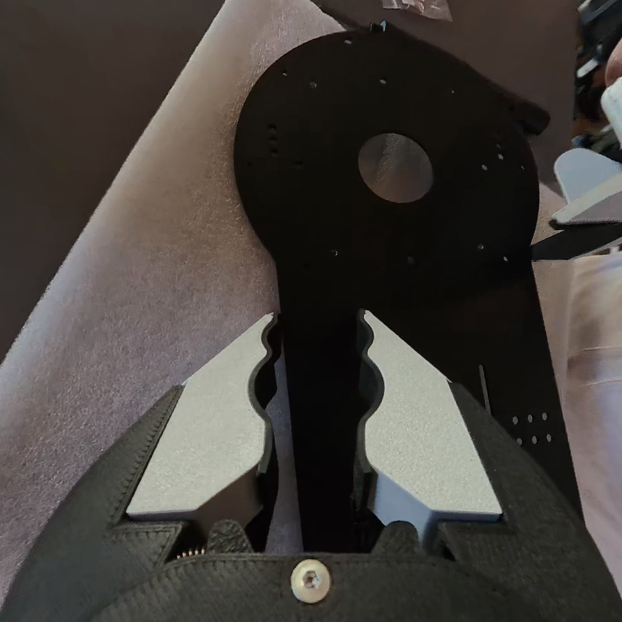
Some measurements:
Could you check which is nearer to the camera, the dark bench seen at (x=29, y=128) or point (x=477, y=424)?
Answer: point (x=477, y=424)
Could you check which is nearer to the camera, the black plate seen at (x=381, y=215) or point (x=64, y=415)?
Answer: point (x=64, y=415)
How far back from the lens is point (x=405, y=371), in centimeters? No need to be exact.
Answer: 10 centimeters
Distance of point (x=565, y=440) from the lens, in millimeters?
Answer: 178 millimeters
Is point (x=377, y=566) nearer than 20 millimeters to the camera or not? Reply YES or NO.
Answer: NO
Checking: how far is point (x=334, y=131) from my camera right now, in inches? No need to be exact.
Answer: 7 inches
